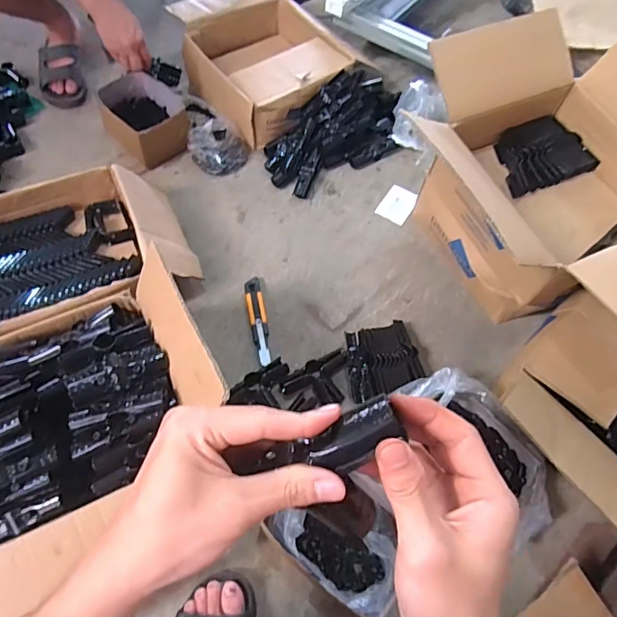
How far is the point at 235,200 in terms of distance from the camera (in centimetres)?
105.5

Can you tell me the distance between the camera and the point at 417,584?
25.4cm

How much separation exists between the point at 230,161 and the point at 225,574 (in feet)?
2.703

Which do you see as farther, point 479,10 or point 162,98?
point 479,10

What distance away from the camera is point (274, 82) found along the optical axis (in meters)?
1.031

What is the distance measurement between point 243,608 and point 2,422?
1.345ft

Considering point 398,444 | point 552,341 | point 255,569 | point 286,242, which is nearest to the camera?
point 398,444

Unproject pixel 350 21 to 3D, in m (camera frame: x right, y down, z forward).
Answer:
(0.102, -0.701, 1.168)

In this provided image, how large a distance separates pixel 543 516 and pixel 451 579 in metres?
0.563

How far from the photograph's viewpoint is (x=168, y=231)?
0.893 metres

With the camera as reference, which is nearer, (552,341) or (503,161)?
(552,341)

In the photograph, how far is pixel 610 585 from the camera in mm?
708

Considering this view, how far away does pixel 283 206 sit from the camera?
1.053 m

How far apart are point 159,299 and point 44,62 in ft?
2.899

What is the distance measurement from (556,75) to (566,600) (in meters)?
0.836

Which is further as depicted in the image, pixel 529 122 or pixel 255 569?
pixel 529 122

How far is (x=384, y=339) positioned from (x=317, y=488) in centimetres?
62.0

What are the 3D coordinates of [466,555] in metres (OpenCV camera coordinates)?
(0.082, 0.129, 0.256)

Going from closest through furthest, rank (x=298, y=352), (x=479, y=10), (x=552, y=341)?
(x=552, y=341), (x=298, y=352), (x=479, y=10)

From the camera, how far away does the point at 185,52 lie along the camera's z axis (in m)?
1.130

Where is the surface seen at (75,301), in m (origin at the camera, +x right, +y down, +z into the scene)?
(-0.380, -0.011, 0.764)

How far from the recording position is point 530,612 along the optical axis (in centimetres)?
65.2

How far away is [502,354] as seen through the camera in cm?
89.9
